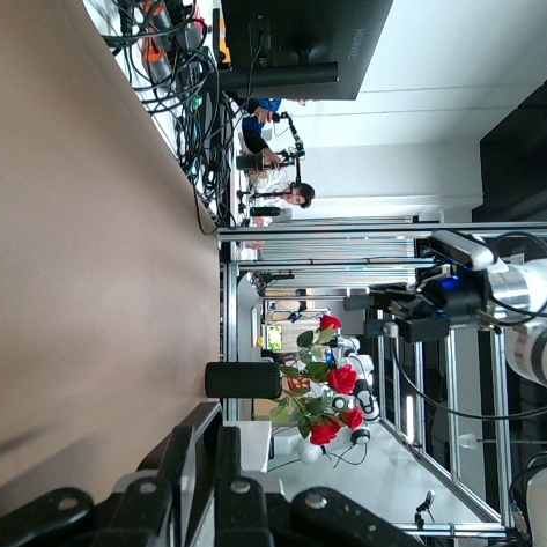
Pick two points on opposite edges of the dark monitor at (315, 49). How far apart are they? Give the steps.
Actual size ≈ 30.3 cm
Opposite edges: (229, 49), (374, 49)
Size in the image = 374 − 229 = 145 px
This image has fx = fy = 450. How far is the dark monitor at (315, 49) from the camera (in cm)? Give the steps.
Depth = focal length × actual size ÷ size in the image = 450 × 30.3 ÷ 145 = 94.0 cm
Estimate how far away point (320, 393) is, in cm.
120.1
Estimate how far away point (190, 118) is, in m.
0.91
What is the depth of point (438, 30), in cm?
322.3
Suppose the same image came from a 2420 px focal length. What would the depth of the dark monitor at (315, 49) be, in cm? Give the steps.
Depth = focal length × actual size ÷ size in the image = 2420 × 30.3 ÷ 145 = 505.7 cm
